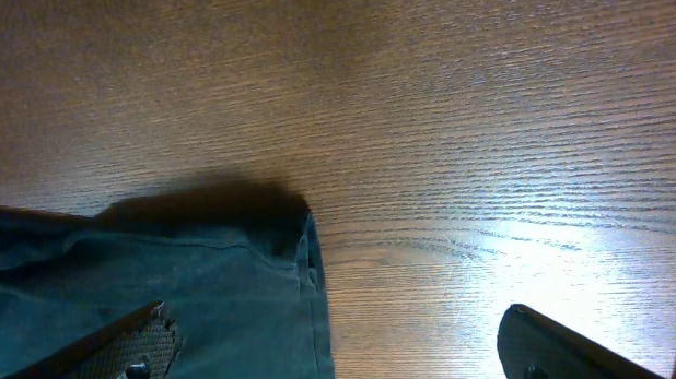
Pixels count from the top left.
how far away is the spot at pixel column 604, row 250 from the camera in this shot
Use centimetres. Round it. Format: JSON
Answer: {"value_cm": 17}
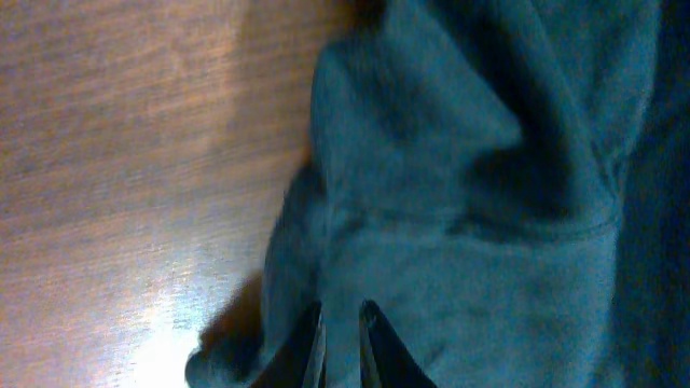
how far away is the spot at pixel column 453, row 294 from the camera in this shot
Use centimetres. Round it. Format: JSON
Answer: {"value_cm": 13}
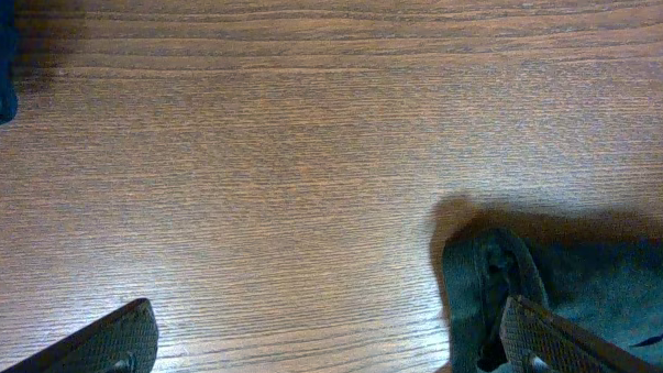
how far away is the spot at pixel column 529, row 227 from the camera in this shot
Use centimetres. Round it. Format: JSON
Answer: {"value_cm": 19}
